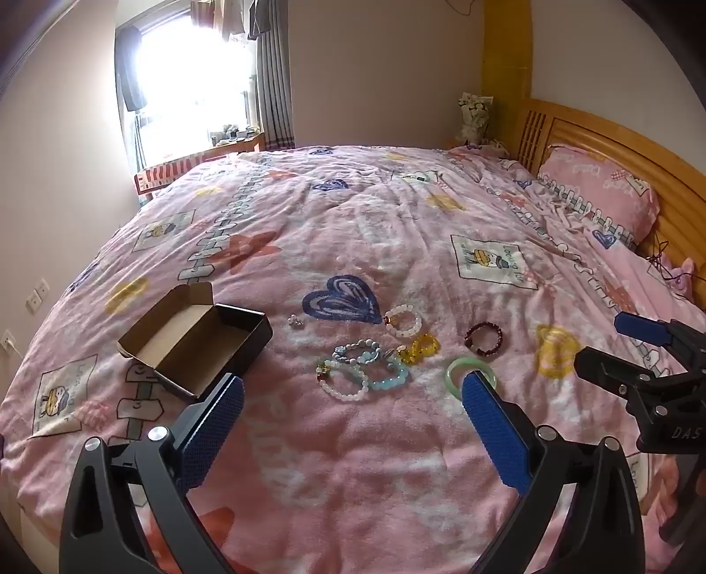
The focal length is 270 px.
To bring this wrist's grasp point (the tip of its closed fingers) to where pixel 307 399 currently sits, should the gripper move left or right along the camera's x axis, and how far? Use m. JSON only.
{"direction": "left", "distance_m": 0.052}

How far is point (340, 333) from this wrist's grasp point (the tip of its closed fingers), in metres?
0.266

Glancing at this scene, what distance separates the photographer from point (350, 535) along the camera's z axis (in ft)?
0.640

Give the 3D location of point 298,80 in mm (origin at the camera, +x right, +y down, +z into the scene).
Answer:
(-376, -1615, 1439)

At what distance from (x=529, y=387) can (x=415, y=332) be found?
0.639 ft

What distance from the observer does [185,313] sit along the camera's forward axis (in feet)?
1.281

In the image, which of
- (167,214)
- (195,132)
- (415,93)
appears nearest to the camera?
(167,214)

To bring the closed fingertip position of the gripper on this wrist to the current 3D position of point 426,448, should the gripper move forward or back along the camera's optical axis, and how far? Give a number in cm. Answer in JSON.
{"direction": "forward", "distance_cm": 13.5}

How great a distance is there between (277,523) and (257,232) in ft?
1.898

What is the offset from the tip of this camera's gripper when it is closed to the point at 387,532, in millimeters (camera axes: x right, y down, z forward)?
(36, 190, 65)

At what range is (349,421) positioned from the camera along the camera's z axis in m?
0.293

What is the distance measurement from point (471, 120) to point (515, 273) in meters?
1.689

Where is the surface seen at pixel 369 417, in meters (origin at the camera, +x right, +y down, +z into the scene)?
(0.021, 0.131, 0.295)

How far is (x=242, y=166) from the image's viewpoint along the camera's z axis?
1084 mm

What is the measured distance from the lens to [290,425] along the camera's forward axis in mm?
287

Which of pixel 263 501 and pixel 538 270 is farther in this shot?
pixel 538 270

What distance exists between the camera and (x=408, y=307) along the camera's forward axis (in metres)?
0.441

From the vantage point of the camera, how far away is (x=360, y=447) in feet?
0.883

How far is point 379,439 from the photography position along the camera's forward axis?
0.904 ft

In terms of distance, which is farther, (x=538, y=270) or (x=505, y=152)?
(x=505, y=152)

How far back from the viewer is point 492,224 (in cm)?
65.6

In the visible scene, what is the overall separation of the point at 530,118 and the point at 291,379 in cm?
187.1

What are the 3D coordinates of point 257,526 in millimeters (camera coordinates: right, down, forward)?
(-95, 226, 194)

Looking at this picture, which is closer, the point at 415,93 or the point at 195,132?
the point at 415,93

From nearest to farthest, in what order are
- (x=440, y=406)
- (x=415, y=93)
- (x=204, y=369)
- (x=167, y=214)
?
(x=440, y=406), (x=204, y=369), (x=167, y=214), (x=415, y=93)

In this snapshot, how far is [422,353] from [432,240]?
304 mm

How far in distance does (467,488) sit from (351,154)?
135.0 centimetres
